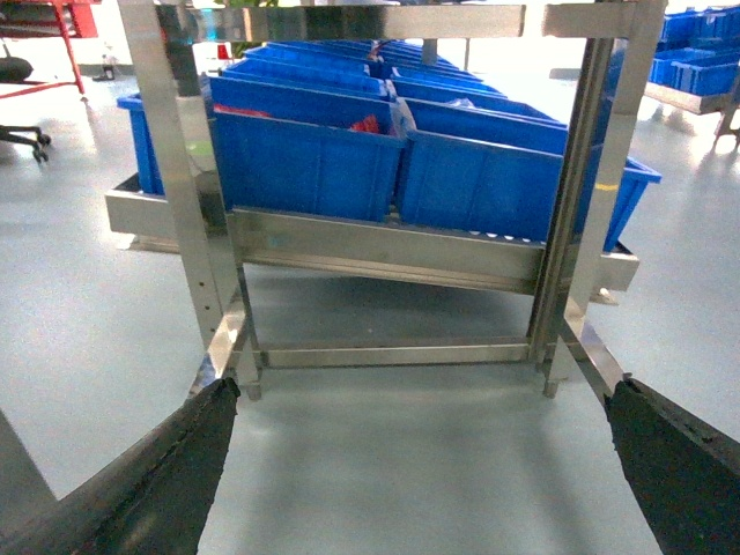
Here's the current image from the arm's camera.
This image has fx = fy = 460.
**Question:** Is the spot at column 458, row 198 or is the spot at column 518, row 496 the farther one from the camera?
**Answer:** spot at column 458, row 198

**Question:** Estimate, in the real 3D scene, the distance from the spot at column 458, row 198 to the spot at column 504, row 515. In meters, please.
**Answer:** 0.549

**Question:** Say which is more distant from the camera: the spot at column 571, row 306 or the spot at column 167, row 164.
**Answer:** spot at column 571, row 306

**Question:** How long would a straight line from the spot at column 571, row 306 to the spot at column 167, row 164 be in meters?
**Answer:** 0.698

**Question:** 1 meter — is the spot at column 213, row 244 closer than that to the camera?
**Answer:** Yes

**Question:** depth of the spot at column 592, row 66
In meters, please.
**Answer:** 0.725

**Question:** Checking: how far is the spot at column 504, row 515 from my camera right now in meters?
**Answer:** 0.693

